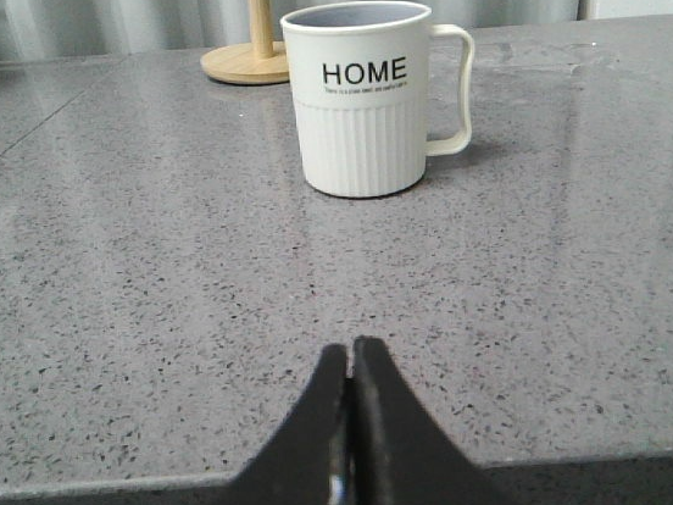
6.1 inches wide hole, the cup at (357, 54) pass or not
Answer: yes
